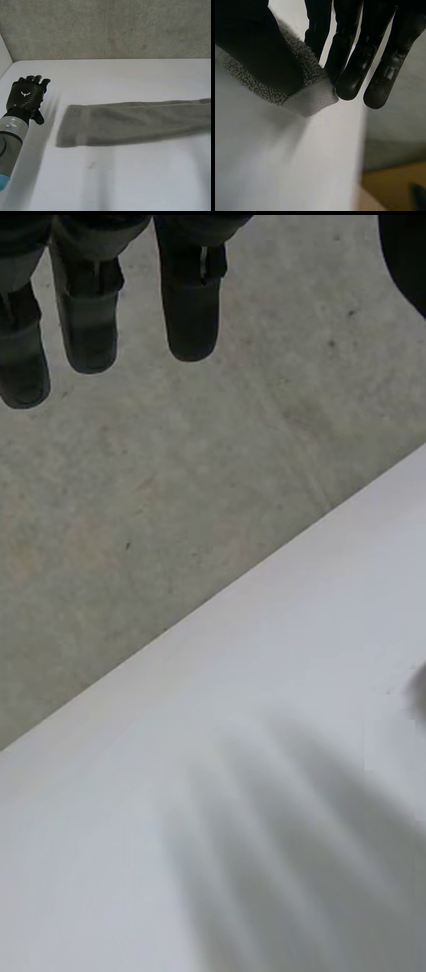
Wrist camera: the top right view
Question: Pixel (326,132) and pixel (297,199): which is further from the camera?
Answer: pixel (326,132)

Question: Looking at this photo, what's the depth of pixel (419,124), in centimetres? Leave out the unit.
Answer: 73.2

Question: From this vantage point, how far off is pixel (322,168), in centimetres? Leave out the unit.
Answer: 35.6

Question: Which of these is closer to the viewer: pixel (386,173) or pixel (379,116)?
Answer: pixel (379,116)

Question: How far into the scene is pixel (387,172), counting from the camera, in centimetres? Leave out the unit.
Answer: 89.4

